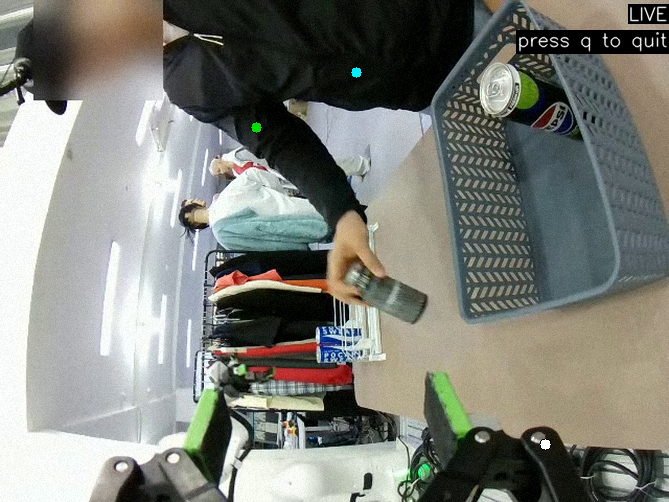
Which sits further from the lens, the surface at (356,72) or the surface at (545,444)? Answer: surface at (356,72)
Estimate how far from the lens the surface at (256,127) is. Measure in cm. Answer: 66.3
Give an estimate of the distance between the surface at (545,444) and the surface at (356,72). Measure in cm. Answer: 64.0
